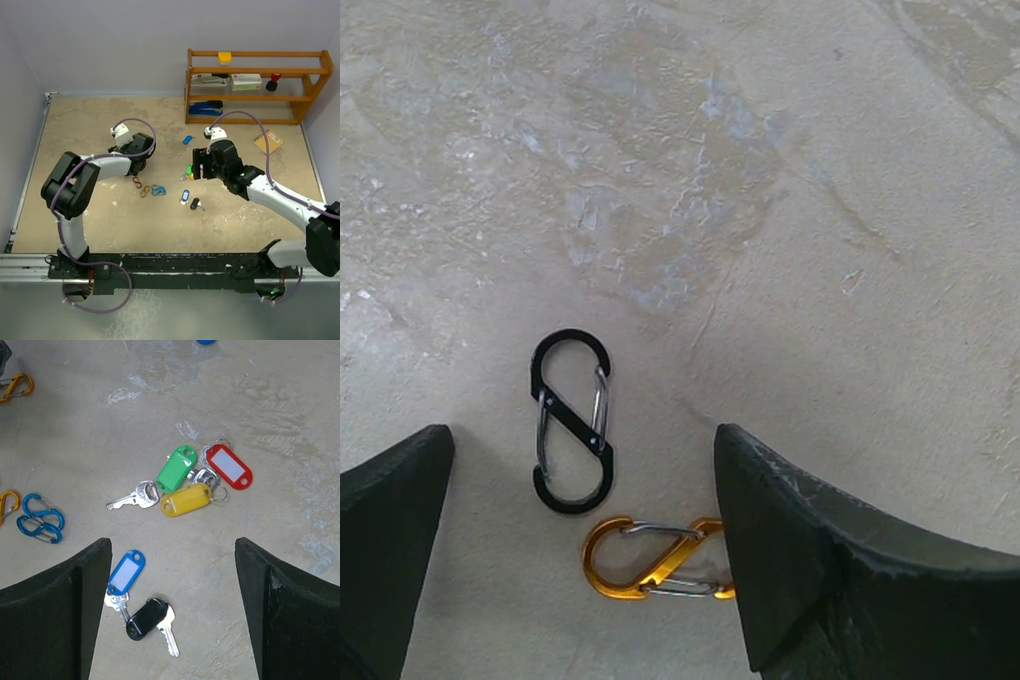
Estimate the left/right move needed to align the gripper with the black figure-eight clip located at (571, 421). Use cm. Digits only. Positive means left.
0.3

does the orange clip located at (653, 559) fall within 2 centimeters of gripper tips
Yes or no?
No.

What depth does the camera see the black figure-eight clip located at (571, 421) at? Use cm. Digits only.
15.6

